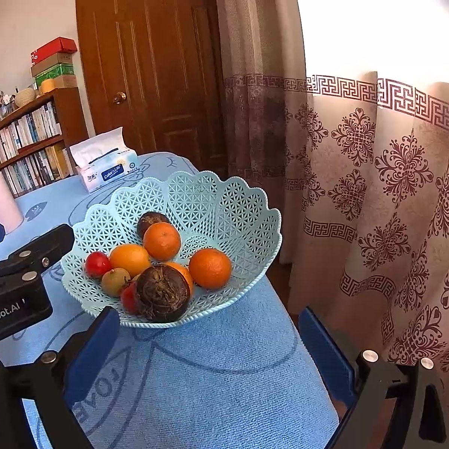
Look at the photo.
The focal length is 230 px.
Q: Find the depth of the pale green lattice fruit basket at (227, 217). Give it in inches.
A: 10.5 inches or so.
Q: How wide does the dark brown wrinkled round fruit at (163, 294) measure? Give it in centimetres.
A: Close to 3.9 centimetres.
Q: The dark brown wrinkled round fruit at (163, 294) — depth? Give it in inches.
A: About 5.9 inches from the camera.
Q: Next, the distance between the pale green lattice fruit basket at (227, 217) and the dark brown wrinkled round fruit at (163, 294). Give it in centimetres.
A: Straight line: 14.4 centimetres.
